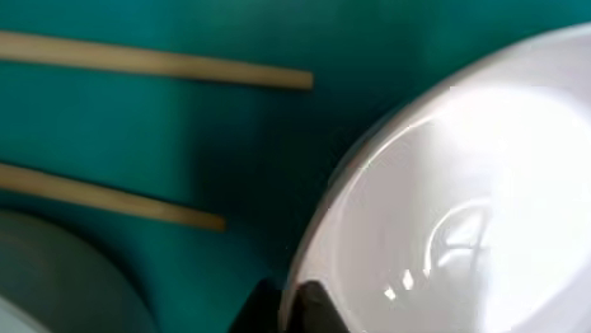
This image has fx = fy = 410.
What depth would a depth sensor at the camera report for the chopsticks seen at (98,55)?
10.6 cm.

Is the spot at pixel (18,20) set back farther from the camera than the spot at pixel (275,328)? (Y/N)
Y.

how far away is the spot at pixel (271,275) from the camera in this shot
12.4 cm.

How far away from the viewer does the spot at pixel (477,14) sit?
10.7 cm.

Work out how far the spot at pixel (18,20) is from the chopsticks seen at (98,55).
2.4 cm.

How far into the scene is the spot at pixel (271,20), counting from the camera?
10.7 cm.

Tell me how far into the scene the spot at pixel (394,319) sits, measured from the camera.
12.0 cm.

